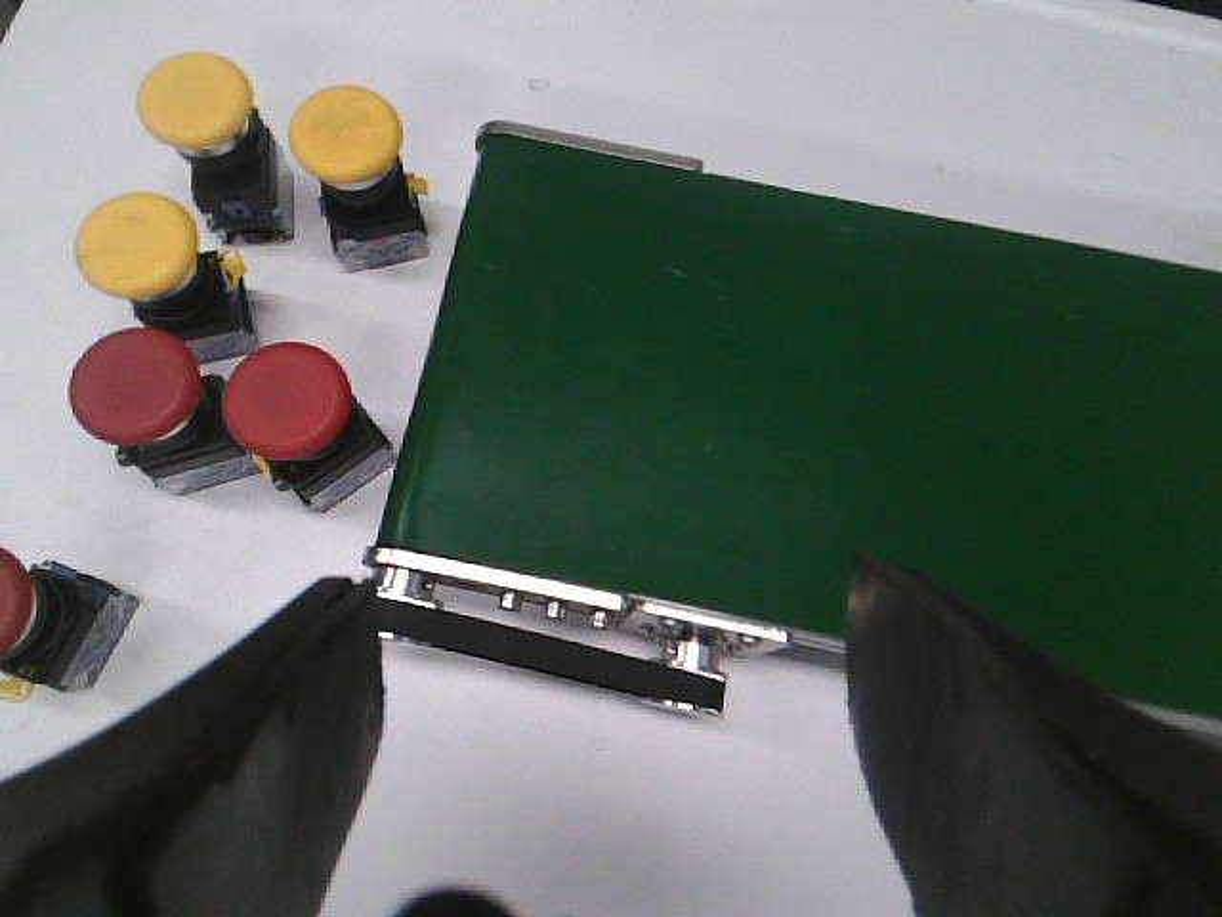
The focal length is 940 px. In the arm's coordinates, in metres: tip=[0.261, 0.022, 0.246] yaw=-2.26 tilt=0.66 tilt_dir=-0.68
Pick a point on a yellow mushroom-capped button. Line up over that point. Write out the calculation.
Yellow mushroom-capped button: at (346, 132)
Spot straight below the gripper: (587, 708)
Gap right in the picture ≈ -0.090 m
Gap up in the picture ≈ 0.184 m
Picture right, in the arm's axes = (cos(yaw), sin(yaw)) = (cos(-2.26), sin(-2.26)) = (-0.636, -0.772)
Picture up, in the arm's axes = (-sin(yaw), cos(yaw)) = (0.772, -0.636)
Move = gap right * picture right + gap up * picture up = -0.090 * (-0.636, -0.772) + 0.184 * (0.772, -0.636) = (0.199, -0.048) m
Goal = tip + move = (0.261, 0.022) + (0.199, -0.048) = (0.460, -0.026) m
Length of the move = sqrt(0.199^2 + (-0.048)^2) = 0.205 m
Lined up already (within 0.02 m)? 0.205 >= 0.02, so no
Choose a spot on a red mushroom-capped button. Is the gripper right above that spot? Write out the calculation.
Red mushroom-capped button: at (14, 577)
Spot straight below the gripper: (587, 708)
Gap right in the picture ≈ -0.165 m
Gap up in the picture ≈ 0.031 m
Picture right, in the arm's axes = (cos(yaw), sin(yaw)) = (cos(-2.26), sin(-2.26)) = (-0.636, -0.772)
Picture up, in the arm's axes = (-sin(yaw), cos(yaw)) = (0.772, -0.636)
Move = gap right * picture right + gap up * picture up = -0.165 * (-0.636, -0.772) + 0.031 * (0.772, -0.636) = (0.129, 0.108) m
Goal = tip + move = (0.261, 0.022) + (0.129, 0.108) = (0.390, 0.130) m
Length of the move = sqrt(0.129^2 + 0.108^2) = 0.168 m
Lined up (within 0.02 m)? 0.168 >= 0.02, so no
